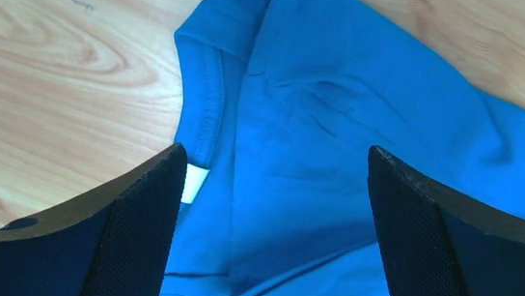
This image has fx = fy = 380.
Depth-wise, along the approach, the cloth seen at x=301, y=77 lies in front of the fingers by 5.5 centimetres.
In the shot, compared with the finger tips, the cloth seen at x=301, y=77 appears higher.
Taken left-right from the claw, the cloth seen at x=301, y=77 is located 1.3 centimetres to the right.
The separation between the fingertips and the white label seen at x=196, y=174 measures 8.3 centimetres.
